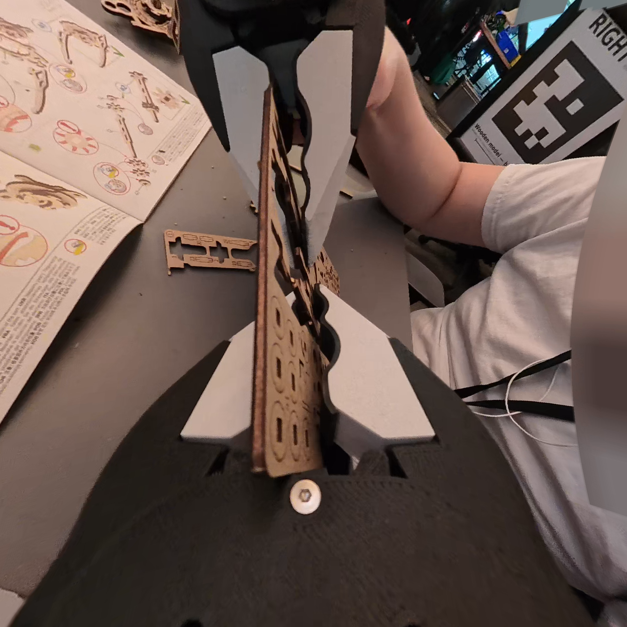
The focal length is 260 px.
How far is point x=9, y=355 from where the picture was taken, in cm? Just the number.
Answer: 11.8
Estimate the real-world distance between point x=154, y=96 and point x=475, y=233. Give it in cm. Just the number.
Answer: 38.4
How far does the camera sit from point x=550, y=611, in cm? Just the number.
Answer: 4.0
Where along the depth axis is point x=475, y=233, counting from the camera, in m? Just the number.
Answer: 0.354
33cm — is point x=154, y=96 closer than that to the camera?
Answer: yes
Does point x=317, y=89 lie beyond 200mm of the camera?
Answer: no
